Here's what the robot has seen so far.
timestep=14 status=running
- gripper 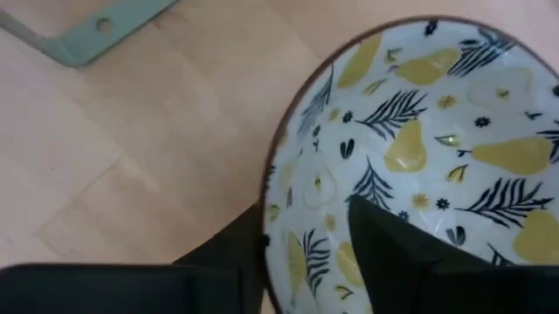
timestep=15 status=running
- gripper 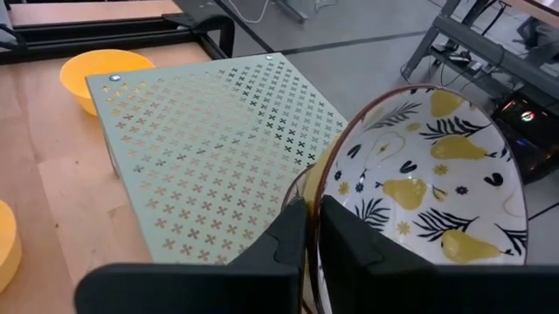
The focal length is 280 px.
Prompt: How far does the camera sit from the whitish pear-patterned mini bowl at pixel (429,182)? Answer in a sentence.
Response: Its depth is about 6.3 inches.

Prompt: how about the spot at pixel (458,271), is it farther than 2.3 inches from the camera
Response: No

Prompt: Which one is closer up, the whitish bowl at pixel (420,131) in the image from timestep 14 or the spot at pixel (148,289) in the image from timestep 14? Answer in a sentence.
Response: Pretty sure it's the spot at pixel (148,289) in the image from timestep 14.

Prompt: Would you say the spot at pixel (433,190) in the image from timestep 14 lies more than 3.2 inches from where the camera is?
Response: Yes

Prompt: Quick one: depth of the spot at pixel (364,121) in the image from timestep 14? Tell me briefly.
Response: Depth: 4.7 inches.

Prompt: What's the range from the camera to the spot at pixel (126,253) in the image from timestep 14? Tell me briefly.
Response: 4.8 inches from the camera.

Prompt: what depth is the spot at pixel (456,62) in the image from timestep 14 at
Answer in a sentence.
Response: The camera is 4.1 inches from the spot at pixel (456,62) in the image from timestep 14.

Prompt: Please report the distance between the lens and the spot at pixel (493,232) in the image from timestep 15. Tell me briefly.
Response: Around 5.7 inches.

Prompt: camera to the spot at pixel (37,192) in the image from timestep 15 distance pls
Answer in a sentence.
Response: It's roughly 12.2 inches from the lens.

